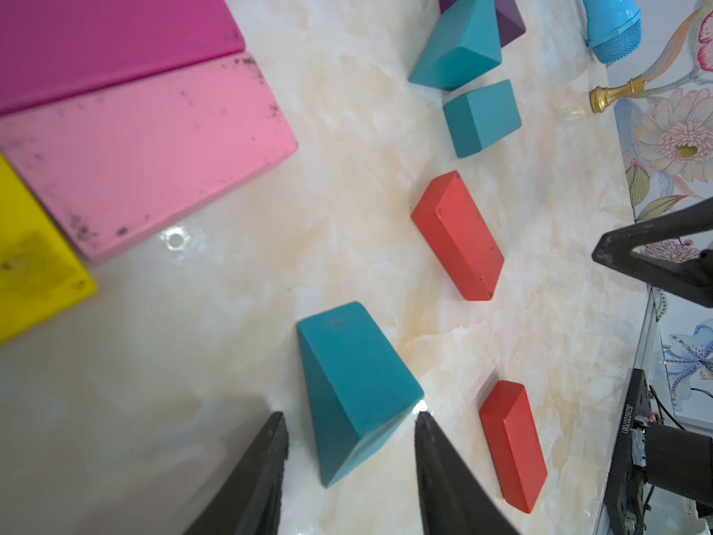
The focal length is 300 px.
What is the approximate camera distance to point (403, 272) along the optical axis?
0.14 metres

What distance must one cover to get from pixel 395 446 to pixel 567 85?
1.227ft

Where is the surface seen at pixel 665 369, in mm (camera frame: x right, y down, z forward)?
(587, 181, 582)

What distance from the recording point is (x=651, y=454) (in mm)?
338

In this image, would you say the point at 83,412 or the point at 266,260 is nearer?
the point at 83,412

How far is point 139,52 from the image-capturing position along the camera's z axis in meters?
0.07

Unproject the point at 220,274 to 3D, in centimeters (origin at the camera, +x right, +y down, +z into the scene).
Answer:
(-4.1, 0.2, 8.9)

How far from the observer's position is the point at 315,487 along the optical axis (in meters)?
0.11

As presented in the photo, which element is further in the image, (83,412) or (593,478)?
(593,478)

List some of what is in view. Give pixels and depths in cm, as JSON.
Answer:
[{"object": "small teal wedge", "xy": [354, 380], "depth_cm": 9.6}]

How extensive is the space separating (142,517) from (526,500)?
7.45 inches

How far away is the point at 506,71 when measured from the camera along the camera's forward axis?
0.728 feet

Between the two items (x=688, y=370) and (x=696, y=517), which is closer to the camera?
(x=696, y=517)

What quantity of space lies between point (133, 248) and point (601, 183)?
477 millimetres

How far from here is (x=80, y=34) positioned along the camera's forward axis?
0.197 feet

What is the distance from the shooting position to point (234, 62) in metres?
0.08

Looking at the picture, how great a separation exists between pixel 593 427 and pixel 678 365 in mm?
464

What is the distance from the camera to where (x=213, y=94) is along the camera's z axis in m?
0.08
